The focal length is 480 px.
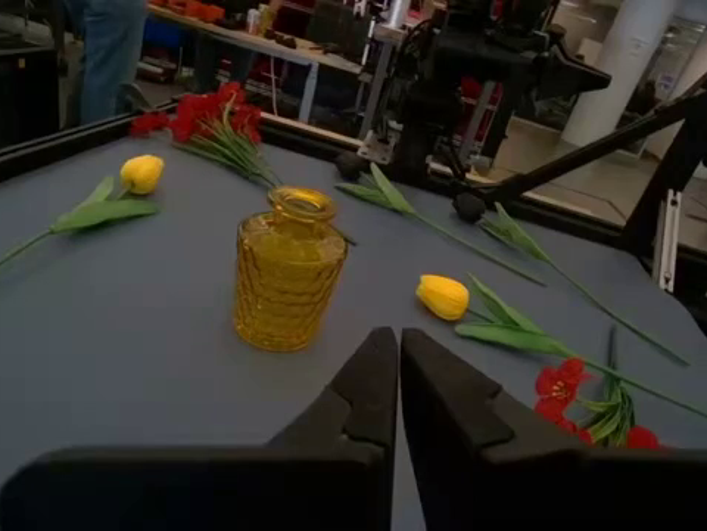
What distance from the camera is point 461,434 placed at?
0.063m

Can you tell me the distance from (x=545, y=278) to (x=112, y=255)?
458 millimetres

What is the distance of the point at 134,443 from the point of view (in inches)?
9.63

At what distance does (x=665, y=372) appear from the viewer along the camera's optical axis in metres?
0.438

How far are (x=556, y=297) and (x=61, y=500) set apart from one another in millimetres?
542

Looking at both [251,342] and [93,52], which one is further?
[93,52]

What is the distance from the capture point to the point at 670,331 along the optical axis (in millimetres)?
519

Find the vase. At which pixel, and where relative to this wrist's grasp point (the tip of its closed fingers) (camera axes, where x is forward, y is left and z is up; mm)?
(289,269), offset (187, 51, 18)

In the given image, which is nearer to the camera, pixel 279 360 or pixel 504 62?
pixel 279 360

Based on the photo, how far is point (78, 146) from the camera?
1.762 feet

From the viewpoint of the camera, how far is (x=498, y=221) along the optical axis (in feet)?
2.243

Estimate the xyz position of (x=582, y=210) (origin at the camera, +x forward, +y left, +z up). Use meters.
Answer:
(0.826, -0.399, 0.096)

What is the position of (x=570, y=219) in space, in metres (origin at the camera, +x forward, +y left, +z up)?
(0.750, -0.344, 0.073)

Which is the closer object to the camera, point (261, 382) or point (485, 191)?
point (261, 382)

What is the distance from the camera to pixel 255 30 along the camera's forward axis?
109.21 inches

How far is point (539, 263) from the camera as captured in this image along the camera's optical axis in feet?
1.952

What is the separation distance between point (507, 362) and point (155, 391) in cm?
26.6

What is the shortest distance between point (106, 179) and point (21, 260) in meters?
0.142
